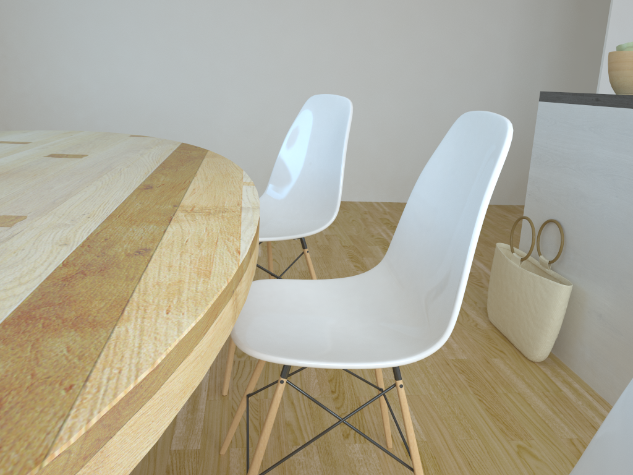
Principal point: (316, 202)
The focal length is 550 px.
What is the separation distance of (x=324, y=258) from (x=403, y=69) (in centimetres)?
199

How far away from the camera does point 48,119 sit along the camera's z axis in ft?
13.3

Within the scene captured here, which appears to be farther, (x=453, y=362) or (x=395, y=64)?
(x=395, y=64)

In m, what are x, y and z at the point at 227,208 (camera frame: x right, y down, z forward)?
(-0.15, 0.01, 0.91)

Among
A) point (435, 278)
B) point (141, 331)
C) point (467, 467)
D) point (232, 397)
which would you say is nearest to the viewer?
point (141, 331)

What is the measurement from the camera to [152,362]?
41 centimetres

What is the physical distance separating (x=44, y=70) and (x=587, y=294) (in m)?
3.82

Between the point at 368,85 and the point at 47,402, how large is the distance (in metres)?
4.13

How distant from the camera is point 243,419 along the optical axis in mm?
1546

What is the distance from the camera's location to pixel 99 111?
410 cm

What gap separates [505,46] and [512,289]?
292cm

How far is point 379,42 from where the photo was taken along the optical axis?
4239 millimetres

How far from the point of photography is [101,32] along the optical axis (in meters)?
3.98

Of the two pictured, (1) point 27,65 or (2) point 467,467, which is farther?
(1) point 27,65

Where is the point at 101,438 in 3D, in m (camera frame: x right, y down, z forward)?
(-0.14, 0.15, 0.35)

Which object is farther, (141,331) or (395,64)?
(395,64)

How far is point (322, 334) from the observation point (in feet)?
3.59

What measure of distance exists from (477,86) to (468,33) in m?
0.42

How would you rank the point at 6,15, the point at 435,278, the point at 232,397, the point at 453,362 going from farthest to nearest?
the point at 6,15 > the point at 453,362 > the point at 232,397 > the point at 435,278

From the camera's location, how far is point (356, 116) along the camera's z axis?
434 centimetres

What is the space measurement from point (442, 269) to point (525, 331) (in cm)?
107

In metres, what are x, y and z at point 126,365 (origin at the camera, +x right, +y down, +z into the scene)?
(-0.14, 0.12, 0.41)

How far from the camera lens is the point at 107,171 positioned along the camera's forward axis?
1191mm
